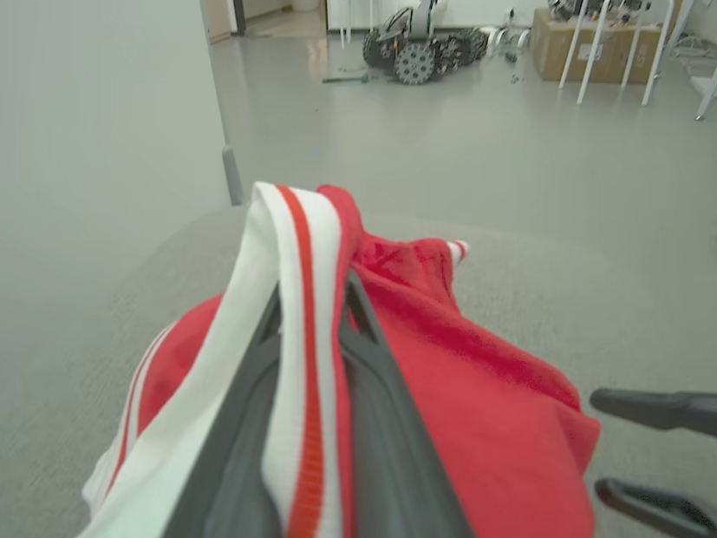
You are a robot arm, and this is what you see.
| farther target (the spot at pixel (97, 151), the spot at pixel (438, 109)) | The spot at pixel (438, 109) |
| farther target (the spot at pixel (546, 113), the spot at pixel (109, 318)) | The spot at pixel (546, 113) |
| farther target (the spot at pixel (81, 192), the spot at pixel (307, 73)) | The spot at pixel (307, 73) |
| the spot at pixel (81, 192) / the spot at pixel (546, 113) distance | 1.9 meters |
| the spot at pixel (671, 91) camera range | 2.2 meters |
